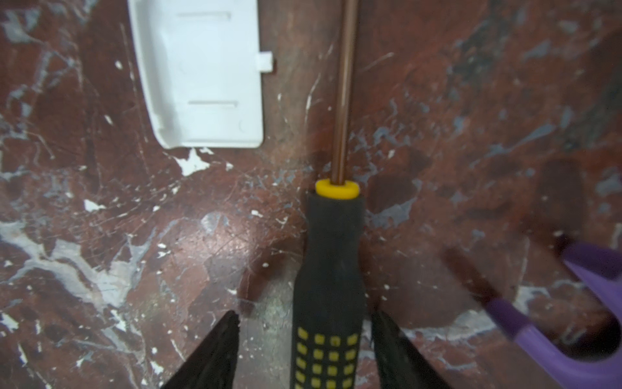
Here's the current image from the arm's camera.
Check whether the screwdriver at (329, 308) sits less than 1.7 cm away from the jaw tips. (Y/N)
N
